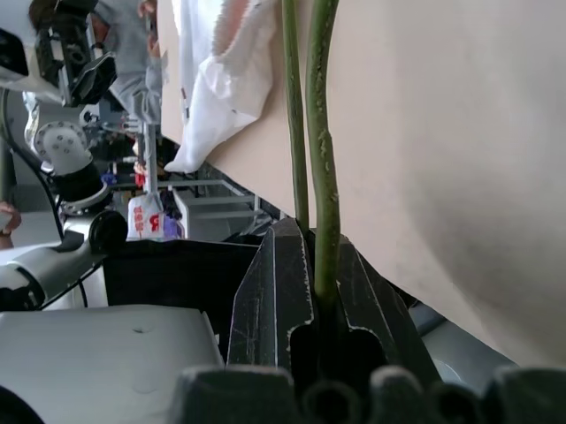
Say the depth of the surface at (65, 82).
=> approx. 31.9 centimeters
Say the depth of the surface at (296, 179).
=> approx. 9.8 centimeters
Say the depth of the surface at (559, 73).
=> approx. 8.1 centimeters
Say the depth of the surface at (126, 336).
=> approx. 29.5 centimeters
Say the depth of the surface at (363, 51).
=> approx. 14.2 centimeters
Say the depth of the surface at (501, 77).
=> approx. 9.3 centimeters
